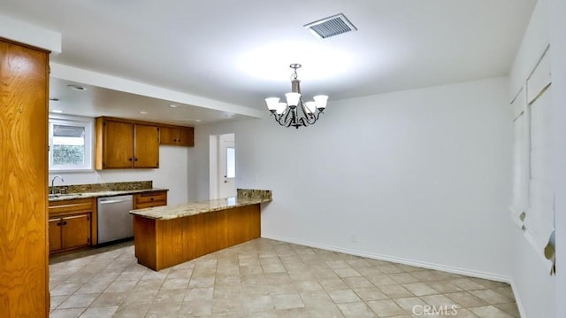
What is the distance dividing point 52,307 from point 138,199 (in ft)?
8.47

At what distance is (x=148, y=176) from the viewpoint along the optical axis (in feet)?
19.0

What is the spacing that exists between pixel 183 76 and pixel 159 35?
977 mm

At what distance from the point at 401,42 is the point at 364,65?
55 cm

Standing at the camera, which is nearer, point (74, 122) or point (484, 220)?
point (484, 220)

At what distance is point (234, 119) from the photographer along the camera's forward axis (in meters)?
5.25

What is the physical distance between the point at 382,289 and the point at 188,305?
1.96m

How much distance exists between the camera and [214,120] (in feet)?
17.5

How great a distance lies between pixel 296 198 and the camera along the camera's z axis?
472cm

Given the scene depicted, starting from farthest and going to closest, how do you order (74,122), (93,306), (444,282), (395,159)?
(74,122)
(395,159)
(444,282)
(93,306)

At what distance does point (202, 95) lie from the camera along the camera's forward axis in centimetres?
391

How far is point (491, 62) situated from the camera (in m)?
2.72

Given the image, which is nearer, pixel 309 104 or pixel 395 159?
pixel 309 104

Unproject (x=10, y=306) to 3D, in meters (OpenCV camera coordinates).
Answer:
(-1.74, 0.94, 1.81)

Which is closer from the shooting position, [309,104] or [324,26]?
[324,26]

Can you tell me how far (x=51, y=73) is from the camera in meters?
2.60

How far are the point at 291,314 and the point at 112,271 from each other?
2.39 meters

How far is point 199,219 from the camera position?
13.6 feet

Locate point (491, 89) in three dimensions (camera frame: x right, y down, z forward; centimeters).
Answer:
(236, -79, 322)

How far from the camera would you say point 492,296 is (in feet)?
9.22

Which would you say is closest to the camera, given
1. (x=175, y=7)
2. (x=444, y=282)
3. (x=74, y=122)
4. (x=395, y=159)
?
(x=175, y=7)

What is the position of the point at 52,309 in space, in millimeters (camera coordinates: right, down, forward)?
(-2092, 1365, 2580)

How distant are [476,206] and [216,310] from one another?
3053 millimetres
